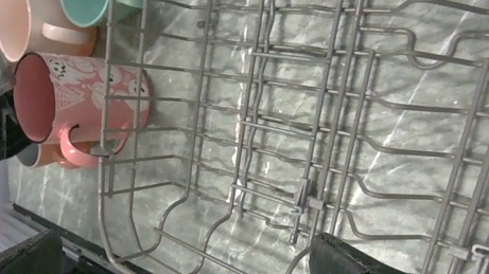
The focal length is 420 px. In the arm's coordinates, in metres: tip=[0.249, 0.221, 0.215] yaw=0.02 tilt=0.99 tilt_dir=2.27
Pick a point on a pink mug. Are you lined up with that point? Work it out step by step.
Pink mug: at (58, 92)
Going straight down, the gripper lands at: (396, 178)
Gap right in the picture ≈ -0.253 m
Gap up in the picture ≈ 0.063 m
Picture right, in the arm's axes = (cos(yaw), sin(yaw)) = (cos(0.02), sin(0.02)) = (1.000, 0.020)
Picture up, in the arm's axes = (-sin(yaw), cos(yaw)) = (-0.020, 1.000)
Move = gap right × picture right + gap up × picture up = -0.253 × (1.000, 0.020) + 0.063 × (-0.020, 1.000) = (-0.254, 0.058) m
Goal = tip + move = (0.249, 0.221) + (-0.254, 0.058) = (-0.005, 0.279) m
Distance to move = √((-0.254)² + 0.058²) = 0.261 m
Lined up (within 0.02 m)? 0.261 ≥ 0.02, so no
